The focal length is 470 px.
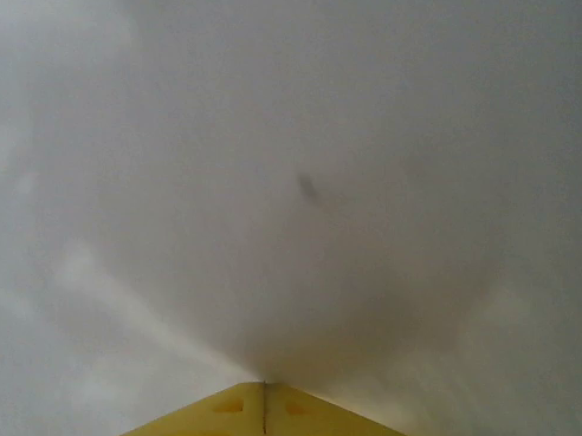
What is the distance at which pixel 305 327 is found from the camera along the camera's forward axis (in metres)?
0.088

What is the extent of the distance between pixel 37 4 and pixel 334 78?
55mm

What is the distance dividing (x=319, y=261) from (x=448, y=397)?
34 mm

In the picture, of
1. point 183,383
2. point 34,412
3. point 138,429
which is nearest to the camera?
point 138,429

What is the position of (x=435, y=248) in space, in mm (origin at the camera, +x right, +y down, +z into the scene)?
(23, 5, 75)

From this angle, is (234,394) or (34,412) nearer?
(234,394)

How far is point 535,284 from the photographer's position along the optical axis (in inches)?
2.83

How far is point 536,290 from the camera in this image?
72 millimetres

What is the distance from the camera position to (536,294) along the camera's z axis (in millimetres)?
72

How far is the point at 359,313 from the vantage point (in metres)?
0.083

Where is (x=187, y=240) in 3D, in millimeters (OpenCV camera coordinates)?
(-20, 4, 89)

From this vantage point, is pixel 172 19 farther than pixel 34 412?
No

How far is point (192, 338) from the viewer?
0.098 meters

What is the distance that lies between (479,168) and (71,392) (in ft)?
0.374

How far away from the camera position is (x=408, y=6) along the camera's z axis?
64 millimetres

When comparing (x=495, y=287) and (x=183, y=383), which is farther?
(x=183, y=383)

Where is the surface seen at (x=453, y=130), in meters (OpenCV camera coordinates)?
(0.023, -0.012, 0.068)

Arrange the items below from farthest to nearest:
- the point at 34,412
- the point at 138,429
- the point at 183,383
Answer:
the point at 34,412 > the point at 183,383 > the point at 138,429

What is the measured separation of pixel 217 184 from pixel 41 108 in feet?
0.129

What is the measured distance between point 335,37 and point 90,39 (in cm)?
4.3

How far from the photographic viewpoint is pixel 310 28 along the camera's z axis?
0.069 metres

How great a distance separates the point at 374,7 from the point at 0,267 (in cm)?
10.3

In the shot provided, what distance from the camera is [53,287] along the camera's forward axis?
0.106m
